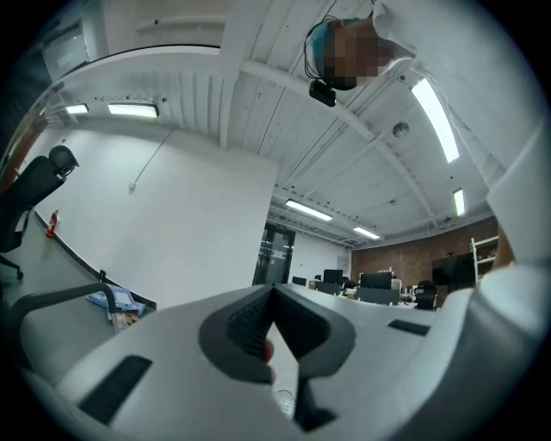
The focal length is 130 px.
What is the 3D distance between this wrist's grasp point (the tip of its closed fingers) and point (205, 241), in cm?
155.3

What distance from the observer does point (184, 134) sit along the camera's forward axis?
1638mm

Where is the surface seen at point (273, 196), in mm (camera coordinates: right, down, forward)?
(-44, -608, 3308)

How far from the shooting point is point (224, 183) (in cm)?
168.7

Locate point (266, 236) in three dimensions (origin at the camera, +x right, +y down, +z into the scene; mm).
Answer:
(-300, 562, 4494)

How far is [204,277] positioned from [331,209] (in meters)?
3.182

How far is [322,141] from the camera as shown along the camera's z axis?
1625mm

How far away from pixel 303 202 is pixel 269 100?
221.4cm

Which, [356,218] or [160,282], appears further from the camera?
[356,218]

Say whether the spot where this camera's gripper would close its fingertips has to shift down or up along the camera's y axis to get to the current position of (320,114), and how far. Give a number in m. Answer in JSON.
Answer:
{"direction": "up", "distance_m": 1.334}

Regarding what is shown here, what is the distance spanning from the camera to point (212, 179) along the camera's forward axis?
1.634 metres

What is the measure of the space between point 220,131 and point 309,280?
15.715 feet

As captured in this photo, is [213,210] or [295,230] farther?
[295,230]

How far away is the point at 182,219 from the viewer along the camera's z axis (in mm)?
1366

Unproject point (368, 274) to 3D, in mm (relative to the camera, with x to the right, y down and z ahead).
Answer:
(1685, 981, 1967)

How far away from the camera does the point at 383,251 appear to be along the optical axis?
411.6 centimetres

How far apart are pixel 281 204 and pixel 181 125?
2.882 metres

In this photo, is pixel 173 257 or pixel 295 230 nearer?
pixel 173 257

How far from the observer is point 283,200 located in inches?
132.44

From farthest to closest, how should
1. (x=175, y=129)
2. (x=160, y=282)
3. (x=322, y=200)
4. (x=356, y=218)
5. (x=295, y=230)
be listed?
(x=295, y=230)
(x=356, y=218)
(x=322, y=200)
(x=175, y=129)
(x=160, y=282)

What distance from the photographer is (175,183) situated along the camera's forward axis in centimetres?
142.5

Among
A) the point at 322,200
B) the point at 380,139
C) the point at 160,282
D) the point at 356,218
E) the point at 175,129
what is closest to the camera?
the point at 160,282

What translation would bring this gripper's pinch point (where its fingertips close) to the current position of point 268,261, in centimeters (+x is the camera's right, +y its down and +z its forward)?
(-24.1, 134.3, 418.3)

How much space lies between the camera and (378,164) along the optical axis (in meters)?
1.654

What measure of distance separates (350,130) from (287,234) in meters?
3.892

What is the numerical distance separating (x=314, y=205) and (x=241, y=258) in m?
2.297

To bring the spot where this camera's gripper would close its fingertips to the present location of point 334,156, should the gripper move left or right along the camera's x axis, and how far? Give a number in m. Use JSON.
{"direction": "right", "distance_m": 0.913}
